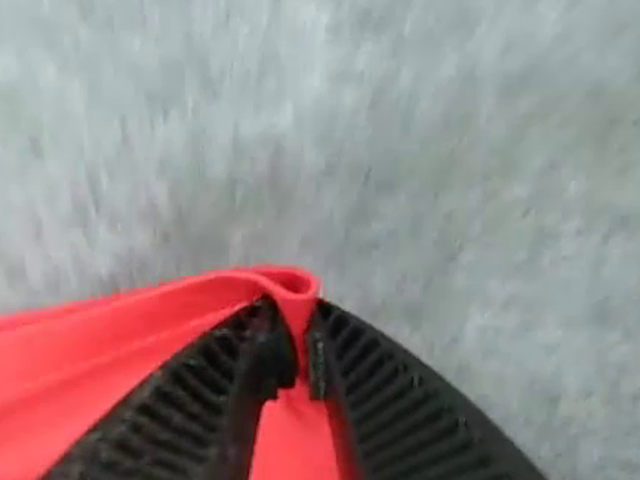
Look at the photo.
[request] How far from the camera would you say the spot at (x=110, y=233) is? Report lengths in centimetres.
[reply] 24.1 cm.
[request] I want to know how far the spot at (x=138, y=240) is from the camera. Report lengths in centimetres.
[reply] 24.1 cm.
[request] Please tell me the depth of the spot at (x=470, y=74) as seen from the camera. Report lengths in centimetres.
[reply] 24.3 cm.
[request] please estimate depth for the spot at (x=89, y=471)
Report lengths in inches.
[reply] 3.5 in.
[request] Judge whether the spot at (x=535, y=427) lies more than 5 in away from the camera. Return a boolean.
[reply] True
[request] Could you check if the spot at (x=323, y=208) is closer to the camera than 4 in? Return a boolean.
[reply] False
